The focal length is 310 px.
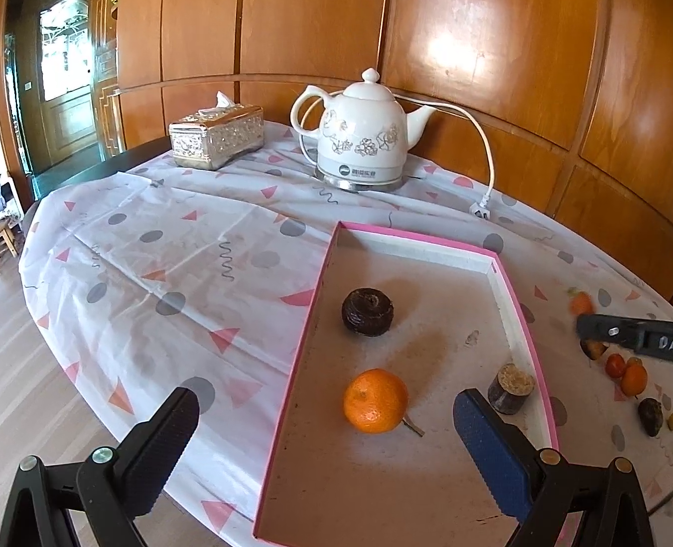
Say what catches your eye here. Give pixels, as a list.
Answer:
- glazed wooden door [64, 77]

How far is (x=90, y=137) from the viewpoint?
2.600 metres

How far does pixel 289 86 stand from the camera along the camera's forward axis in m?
0.608

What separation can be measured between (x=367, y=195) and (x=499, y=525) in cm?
44.6

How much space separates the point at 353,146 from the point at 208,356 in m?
0.358

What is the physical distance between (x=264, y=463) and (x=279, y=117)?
0.716 m

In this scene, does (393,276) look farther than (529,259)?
No

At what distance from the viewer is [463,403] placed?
0.098 m

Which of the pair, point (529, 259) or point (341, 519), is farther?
point (529, 259)

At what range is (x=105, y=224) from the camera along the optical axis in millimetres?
360

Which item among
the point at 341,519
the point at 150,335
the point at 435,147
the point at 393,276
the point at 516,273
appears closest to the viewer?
the point at 341,519

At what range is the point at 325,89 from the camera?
579 millimetres

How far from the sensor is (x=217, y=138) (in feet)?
1.631

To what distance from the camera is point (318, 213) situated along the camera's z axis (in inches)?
15.67

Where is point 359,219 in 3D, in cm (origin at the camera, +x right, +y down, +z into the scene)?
(3.0, -6.9, 39.0)

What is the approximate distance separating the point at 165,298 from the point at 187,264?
5.6cm

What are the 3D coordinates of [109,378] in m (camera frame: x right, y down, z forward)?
(-0.196, 0.086, 0.199)

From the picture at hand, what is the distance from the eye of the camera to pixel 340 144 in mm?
442
